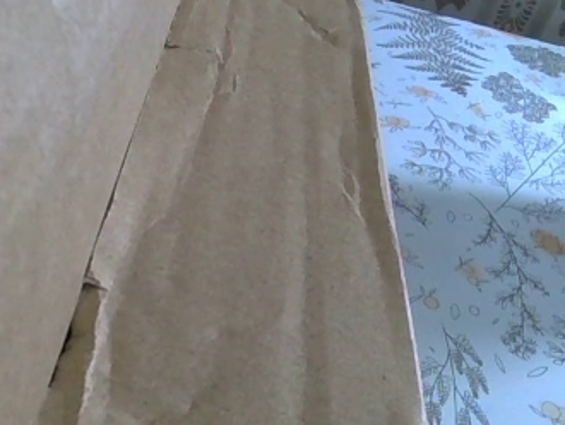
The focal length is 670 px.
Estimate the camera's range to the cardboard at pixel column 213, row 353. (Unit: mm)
Around 80 mm

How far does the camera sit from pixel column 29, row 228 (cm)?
Around 6.8 cm

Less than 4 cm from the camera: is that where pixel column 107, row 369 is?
No

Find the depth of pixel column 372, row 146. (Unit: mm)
Around 124 mm

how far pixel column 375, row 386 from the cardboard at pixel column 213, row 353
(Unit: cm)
Around 2.0 cm

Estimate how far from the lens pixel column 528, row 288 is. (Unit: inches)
Around 14.8 in

